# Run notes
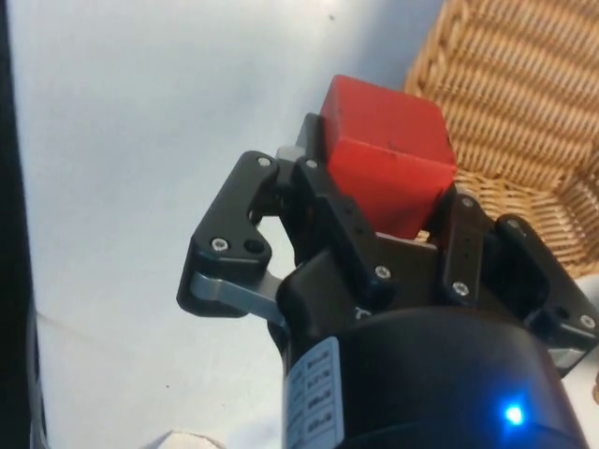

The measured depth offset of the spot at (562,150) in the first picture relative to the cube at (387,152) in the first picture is 0.20m.
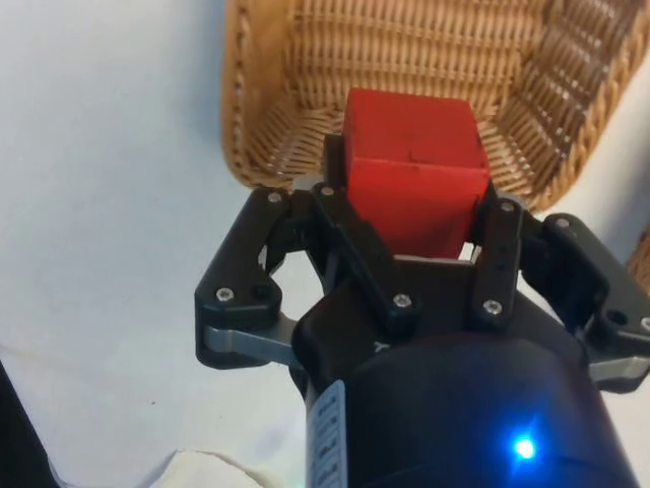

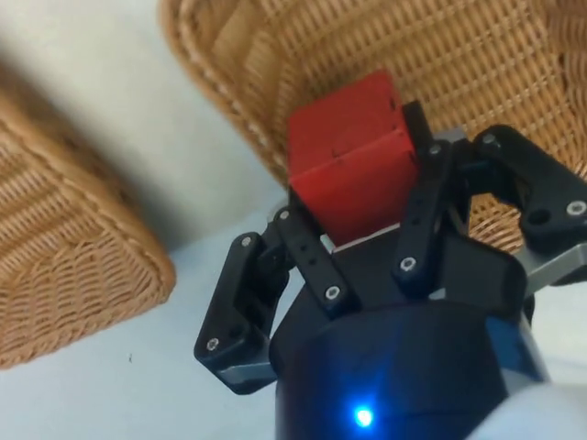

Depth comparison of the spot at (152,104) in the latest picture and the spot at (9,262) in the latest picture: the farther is the spot at (9,262) in the latest picture.
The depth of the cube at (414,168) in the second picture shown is 0.18m.
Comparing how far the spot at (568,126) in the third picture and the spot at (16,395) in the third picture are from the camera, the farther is the spot at (16,395) in the third picture.
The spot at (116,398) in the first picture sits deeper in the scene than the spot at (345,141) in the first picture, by 0.41m.
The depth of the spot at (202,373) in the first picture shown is 0.57m.
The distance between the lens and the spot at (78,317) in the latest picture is 0.38m.
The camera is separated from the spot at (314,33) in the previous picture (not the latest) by 0.34m.
